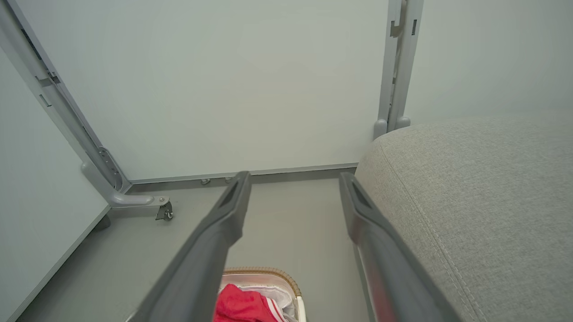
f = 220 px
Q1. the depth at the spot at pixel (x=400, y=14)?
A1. approximately 60.7 centimetres

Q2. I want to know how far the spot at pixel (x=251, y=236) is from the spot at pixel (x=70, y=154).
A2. approximately 62.1 centimetres

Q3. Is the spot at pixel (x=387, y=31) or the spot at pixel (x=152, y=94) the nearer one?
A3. the spot at pixel (x=387, y=31)

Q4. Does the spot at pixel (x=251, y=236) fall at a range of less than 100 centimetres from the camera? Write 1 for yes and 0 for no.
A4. 1

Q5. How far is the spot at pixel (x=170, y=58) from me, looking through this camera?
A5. approximately 68.2 centimetres

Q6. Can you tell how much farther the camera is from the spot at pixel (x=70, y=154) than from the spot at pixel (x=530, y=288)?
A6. approximately 53.1 centimetres

